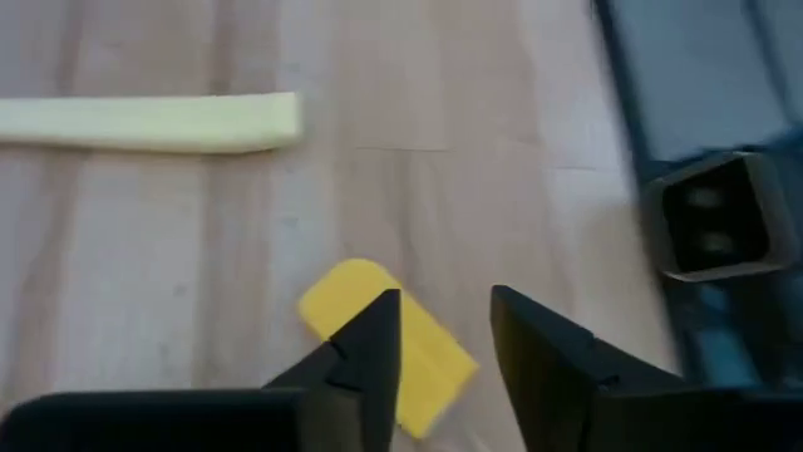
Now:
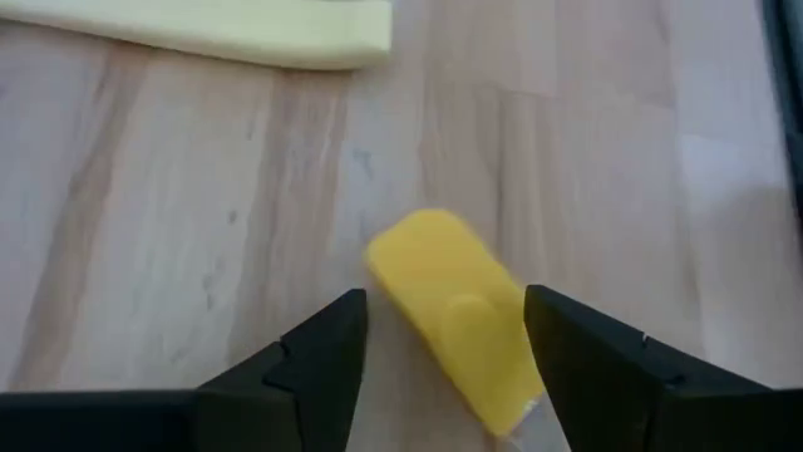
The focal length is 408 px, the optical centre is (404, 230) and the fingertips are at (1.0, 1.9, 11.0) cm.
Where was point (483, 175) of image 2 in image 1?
[390, 224]
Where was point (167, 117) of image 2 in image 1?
[109, 209]
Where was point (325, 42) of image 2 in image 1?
[245, 132]
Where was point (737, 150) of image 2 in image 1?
[589, 173]
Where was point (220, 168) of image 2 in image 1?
[163, 249]
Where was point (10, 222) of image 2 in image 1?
out of view
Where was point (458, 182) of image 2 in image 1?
[371, 233]
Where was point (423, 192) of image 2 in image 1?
[342, 246]
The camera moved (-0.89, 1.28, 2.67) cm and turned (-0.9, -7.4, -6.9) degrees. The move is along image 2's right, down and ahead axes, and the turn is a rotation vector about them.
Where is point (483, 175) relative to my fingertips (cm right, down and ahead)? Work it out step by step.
In image 1: (390, 224)
Lens distortion: small
Corrected for the turn = (390, 224) rotated by (0.9, 7.4, 6.9) degrees = (444, 219)
Parallax in y = 219 - 175 = 44 px
Pixels from centre = 219 - 230 = -11 px
Depth = (focal length * move down - pixels from centre * move ahead) / parallax = (408 * 1.28 - (-11) * 2.67) / 44 = (522.24 - (-29.37)) / 44 = 551.61 / 44 = 12.5 cm
Right of the camera = (x - centre x) * depth / focal length = (483 - 404) * 12.5 / 408 = 2.4 cm
Down from the camera = (y - centre y) * depth / focal length = (175 - 230) * 12.5 / 408 = -1.7 cm
From the fingertips = (right, down, depth) - fingertips = (2.4, -1.7, 12.5) - (1.0, 1.9, 11.0) = (1.4, -3.6, 1.5) cm
Between the fingers? no
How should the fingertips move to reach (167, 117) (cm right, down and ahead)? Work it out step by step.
In image 1: (109, 209)
Lens distortion: small
Corrected for the turn = (109, 209) rotated by (0.9, 7.4, 6.9) degrees = (187, 175)
Parallax in y = 175 - 117 = 58 px
Pixels from centre = 175 - 230 = -55 px
Depth = (focal length * move down - pixels from centre * move ahead) / parallax = (408 * 1.28 - (-55) * 2.67) / 58 = (522.24 - (-146.85)) / 58 = 669.09 / 58 = 11.5 cm
Right of the camera = (x - centre x) * depth / focal length = (167 - 404) * 11.5 / 408 = -6.7 cm
Down from the camera = (y - centre y) * depth / focal length = (117 - 230) * 11.5 / 408 = -3.2 cm
From the fingertips = (right, down, depth) - fingertips = (-6.7, -3.2, 11.5) - (1.0, 1.9, 11.0) = (-7.7, -5.1, 0.5) cm
Between the fingers? no
